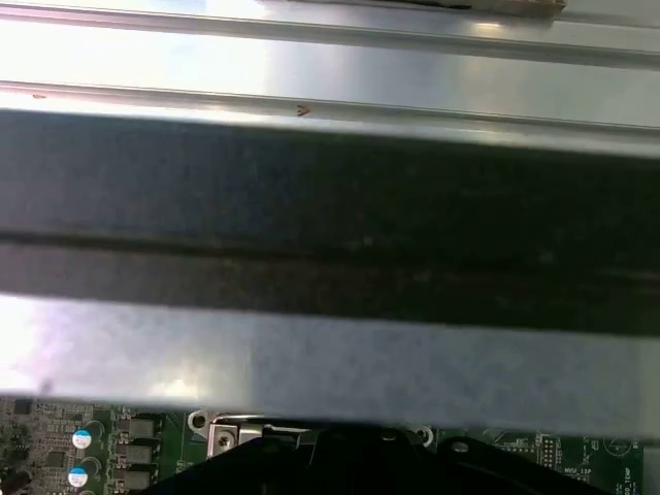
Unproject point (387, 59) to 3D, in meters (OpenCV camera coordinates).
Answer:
(0.030, -0.098, 0.207)

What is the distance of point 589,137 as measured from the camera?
20.8 centimetres

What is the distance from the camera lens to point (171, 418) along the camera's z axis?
171mm

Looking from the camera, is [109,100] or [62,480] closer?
[62,480]

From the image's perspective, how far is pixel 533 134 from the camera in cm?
20.8

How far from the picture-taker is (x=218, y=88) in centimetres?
20.5

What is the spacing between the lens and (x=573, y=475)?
172 mm

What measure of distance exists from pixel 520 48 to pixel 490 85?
2.5cm

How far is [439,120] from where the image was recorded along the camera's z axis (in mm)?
208

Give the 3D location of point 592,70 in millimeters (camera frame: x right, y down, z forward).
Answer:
(135, -93, 207)

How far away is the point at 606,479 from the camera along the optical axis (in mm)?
173

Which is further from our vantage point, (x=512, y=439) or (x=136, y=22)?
(x=136, y=22)

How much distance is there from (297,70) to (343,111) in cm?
3.1

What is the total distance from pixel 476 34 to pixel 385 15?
4.8 cm

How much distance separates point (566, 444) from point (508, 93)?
167 millimetres

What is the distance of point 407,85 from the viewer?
20.6 cm

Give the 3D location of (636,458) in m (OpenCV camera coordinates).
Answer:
(0.132, 0.088, 0.173)

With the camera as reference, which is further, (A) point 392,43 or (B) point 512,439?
(A) point 392,43

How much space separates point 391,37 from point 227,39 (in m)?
0.083

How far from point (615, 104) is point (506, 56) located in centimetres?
6.0

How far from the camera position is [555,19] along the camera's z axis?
20.8 cm
